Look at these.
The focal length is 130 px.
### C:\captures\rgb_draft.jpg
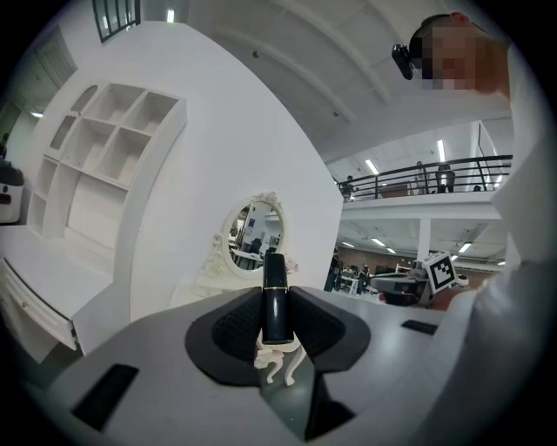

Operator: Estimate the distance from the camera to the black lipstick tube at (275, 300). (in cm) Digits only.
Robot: 10.2
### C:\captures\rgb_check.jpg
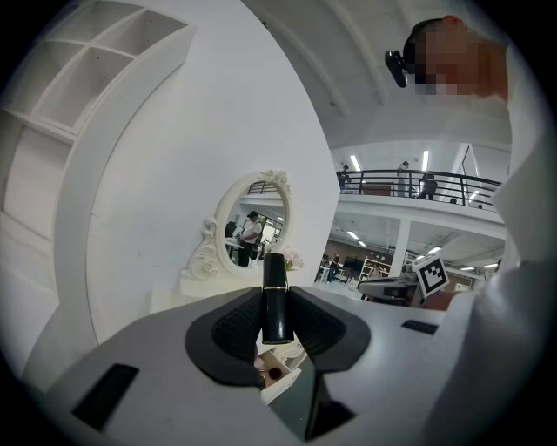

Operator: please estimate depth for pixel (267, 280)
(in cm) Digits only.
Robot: 11.3
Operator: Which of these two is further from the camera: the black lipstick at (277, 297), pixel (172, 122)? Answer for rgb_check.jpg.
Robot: pixel (172, 122)
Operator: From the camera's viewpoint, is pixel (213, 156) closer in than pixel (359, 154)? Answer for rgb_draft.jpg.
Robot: yes
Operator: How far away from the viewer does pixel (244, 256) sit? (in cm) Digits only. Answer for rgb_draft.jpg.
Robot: 100.8
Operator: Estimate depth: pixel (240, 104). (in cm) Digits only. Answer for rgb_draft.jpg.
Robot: 93.8
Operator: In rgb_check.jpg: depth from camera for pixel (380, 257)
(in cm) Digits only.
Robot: 591.5
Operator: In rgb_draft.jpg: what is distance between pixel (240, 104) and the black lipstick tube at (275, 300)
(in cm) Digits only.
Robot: 146.6
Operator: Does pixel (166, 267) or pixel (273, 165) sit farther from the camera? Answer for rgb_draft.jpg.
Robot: pixel (273, 165)
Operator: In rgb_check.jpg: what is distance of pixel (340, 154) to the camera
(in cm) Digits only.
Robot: 466.8
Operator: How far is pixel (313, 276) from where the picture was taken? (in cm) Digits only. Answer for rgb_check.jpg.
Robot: 146.2
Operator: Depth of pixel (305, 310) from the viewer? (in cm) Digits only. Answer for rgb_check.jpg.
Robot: 8.6
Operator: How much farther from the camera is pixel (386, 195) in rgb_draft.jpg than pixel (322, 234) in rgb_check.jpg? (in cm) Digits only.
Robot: 160.5
